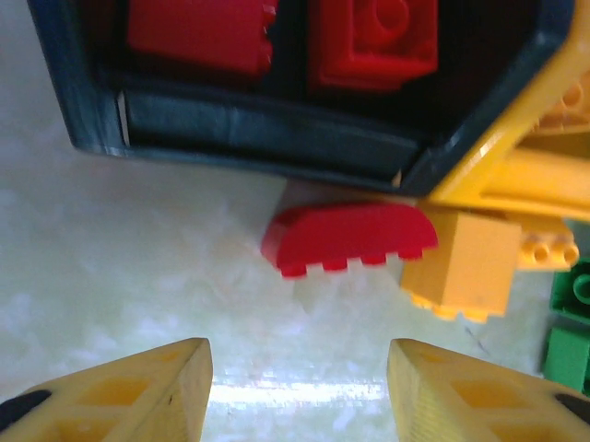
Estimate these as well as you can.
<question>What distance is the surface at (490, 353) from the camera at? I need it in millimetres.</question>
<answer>188 mm</answer>
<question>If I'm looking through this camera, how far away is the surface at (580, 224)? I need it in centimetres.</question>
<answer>19.7 cm</answer>
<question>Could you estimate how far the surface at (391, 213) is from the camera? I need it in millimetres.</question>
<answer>130 mm</answer>
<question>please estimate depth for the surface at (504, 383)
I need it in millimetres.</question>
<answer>68 mm</answer>
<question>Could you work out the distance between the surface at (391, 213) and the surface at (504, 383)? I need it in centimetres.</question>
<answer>7.1 cm</answer>
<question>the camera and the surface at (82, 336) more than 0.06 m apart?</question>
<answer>Yes</answer>
